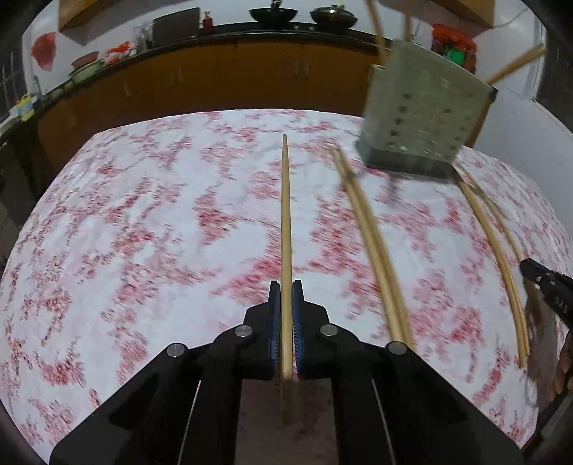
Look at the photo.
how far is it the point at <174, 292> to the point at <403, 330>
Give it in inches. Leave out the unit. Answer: 5.9
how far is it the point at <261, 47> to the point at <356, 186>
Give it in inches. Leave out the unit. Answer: 48.9
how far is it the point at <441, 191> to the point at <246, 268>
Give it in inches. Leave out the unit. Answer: 9.2
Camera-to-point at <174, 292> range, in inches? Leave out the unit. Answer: 5.0
